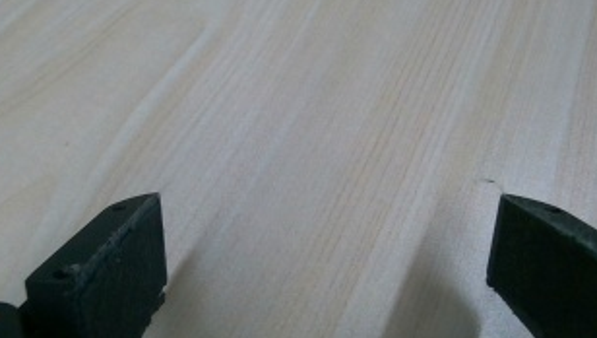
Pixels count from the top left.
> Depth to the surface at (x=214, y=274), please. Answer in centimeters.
10.8
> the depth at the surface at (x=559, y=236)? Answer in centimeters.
7.6
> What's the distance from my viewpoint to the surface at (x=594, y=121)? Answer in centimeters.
13.8
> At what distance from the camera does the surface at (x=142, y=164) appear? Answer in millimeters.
122
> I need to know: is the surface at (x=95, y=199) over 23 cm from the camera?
no
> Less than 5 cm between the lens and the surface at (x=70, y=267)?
no
